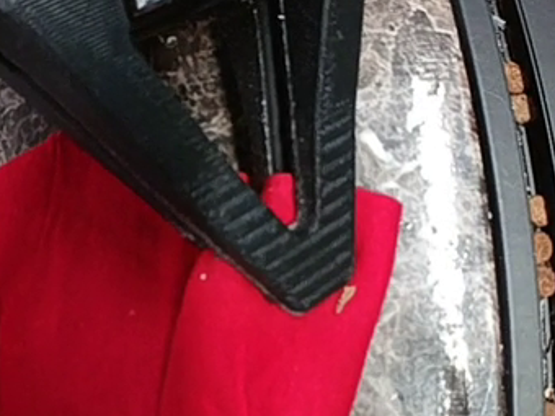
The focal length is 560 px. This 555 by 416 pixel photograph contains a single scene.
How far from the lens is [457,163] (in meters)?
0.131

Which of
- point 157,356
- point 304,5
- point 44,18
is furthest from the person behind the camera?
point 157,356

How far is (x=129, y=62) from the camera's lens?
0.237 feet

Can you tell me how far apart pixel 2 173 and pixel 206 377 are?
2.78 inches

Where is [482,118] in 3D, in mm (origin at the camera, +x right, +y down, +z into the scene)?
(51, -22, 133)

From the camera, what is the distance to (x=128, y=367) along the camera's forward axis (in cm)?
11.9

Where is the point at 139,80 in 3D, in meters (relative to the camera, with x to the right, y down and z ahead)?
(-0.019, -0.018, 0.074)

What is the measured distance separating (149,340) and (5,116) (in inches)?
2.87

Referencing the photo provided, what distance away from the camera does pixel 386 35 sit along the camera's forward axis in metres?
0.139

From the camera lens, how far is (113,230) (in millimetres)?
126

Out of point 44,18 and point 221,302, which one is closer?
point 44,18

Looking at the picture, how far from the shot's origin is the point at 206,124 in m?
0.135

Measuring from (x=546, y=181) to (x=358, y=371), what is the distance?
0.234ft

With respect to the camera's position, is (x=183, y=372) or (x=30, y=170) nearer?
(x=183, y=372)

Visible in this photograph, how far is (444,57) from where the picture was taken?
0.448 ft

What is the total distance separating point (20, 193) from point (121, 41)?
2.70 inches

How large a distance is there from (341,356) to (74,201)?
0.072m

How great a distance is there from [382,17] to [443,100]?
0.027m

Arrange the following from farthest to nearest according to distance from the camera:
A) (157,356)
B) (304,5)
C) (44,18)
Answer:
(157,356) > (304,5) > (44,18)

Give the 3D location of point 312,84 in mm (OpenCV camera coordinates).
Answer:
(6, -21, 95)

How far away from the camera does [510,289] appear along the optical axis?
124mm

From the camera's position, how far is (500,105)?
133 millimetres
